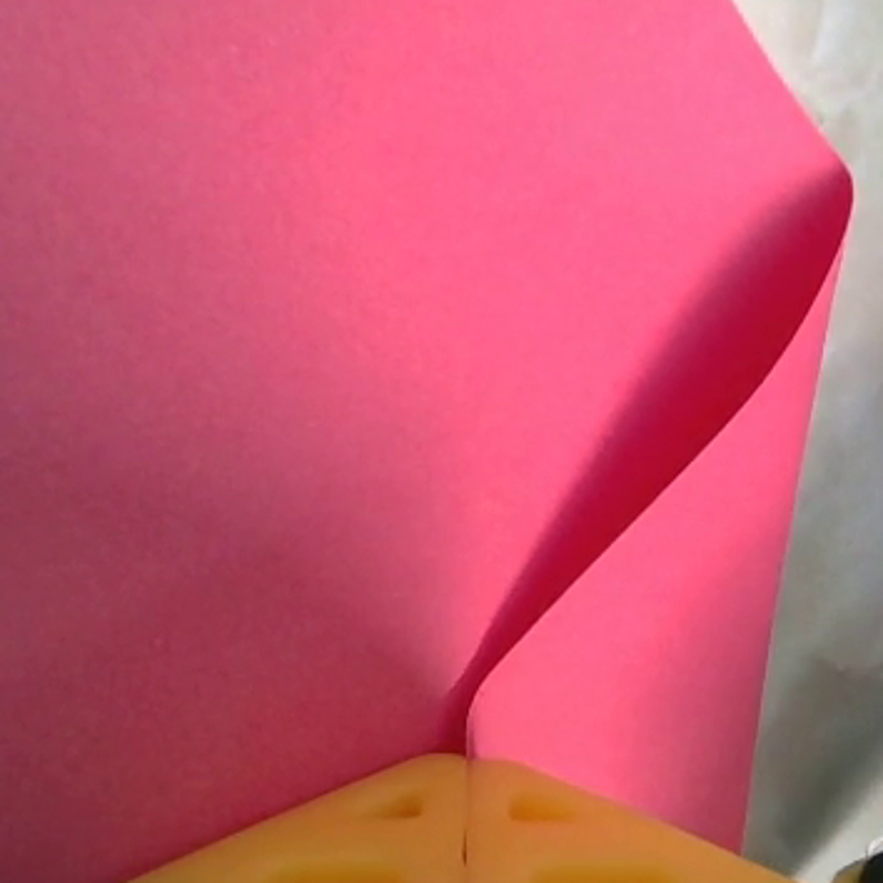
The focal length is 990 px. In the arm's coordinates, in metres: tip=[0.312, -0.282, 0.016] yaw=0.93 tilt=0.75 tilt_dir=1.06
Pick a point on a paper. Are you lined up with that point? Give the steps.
Paper: pixel (255, 280)
Spot straight below the gripper: (459, 803)
Offset right in the image ≈ -0.018 m
Offset up in the image ≈ 0.053 m
Image right, in the arm's axes = (cos(yaw), sin(yaw)) = (cos(0.93), sin(0.93)) = (0.598, 0.802)
Image up, in the arm's axes = (-sin(yaw), cos(yaw)) = (-0.802, 0.598)
Move = offset right * image right + offset up * image up = -0.018 * (0.598, 0.802) + 0.053 * (-0.802, 0.598) = (-0.053, 0.017) m
New position = tip + move = (0.312, -0.282) + (-0.053, 0.017) = (0.259, -0.265) m
Distance to move = sqrt((-0.053)^2 + 0.017^2) = 0.056 m
Lined up (within 0.02 m)? 0.056 >= 0.02, so no
